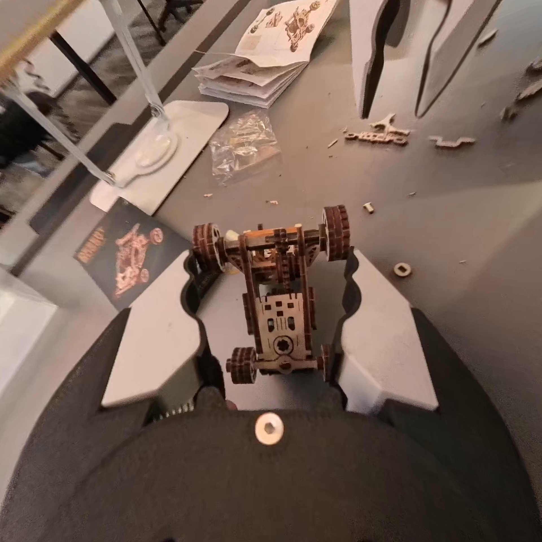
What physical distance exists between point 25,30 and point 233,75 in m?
0.204

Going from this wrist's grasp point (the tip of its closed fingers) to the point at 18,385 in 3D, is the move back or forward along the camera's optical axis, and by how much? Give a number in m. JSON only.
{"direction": "forward", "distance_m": 0.107}

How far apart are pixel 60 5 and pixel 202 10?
0.522 m

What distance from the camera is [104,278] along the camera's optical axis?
0.239 meters

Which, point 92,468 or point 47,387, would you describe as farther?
point 47,387

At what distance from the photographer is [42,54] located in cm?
278.8

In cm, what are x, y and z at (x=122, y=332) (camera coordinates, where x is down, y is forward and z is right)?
(2.1, 7.6, -5.0)

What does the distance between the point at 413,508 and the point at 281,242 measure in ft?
0.370

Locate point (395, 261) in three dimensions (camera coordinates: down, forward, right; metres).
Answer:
(-0.007, 0.170, 0.093)

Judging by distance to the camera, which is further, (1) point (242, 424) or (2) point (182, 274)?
(2) point (182, 274)

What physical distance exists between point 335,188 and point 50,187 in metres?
0.551

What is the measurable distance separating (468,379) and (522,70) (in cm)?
29.2

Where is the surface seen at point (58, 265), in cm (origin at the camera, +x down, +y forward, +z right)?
(-0.8, 32.7, -30.6)

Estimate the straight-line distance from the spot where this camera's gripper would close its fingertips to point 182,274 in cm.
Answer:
6.4

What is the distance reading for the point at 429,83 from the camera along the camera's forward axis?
4.39 inches

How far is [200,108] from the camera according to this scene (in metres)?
0.353

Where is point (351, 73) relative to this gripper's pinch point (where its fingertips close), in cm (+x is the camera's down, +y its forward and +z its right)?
(-21.9, 11.9, 9.6)

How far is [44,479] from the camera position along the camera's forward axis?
4.5 cm

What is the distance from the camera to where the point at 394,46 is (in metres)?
0.147

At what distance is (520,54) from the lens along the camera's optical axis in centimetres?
20.3

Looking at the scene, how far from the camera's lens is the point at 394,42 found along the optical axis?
0.477ft

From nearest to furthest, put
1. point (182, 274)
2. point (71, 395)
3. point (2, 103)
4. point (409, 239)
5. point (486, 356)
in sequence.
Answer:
point (71, 395)
point (182, 274)
point (486, 356)
point (409, 239)
point (2, 103)

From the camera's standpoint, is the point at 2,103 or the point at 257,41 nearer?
the point at 257,41

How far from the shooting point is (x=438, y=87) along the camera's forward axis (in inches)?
4.41

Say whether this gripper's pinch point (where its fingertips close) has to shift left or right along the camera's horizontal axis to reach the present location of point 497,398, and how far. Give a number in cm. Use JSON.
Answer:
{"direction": "right", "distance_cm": 12.3}

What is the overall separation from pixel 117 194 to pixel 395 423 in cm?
41.2

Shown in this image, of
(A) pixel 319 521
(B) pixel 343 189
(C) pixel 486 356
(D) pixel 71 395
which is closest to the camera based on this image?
(A) pixel 319 521
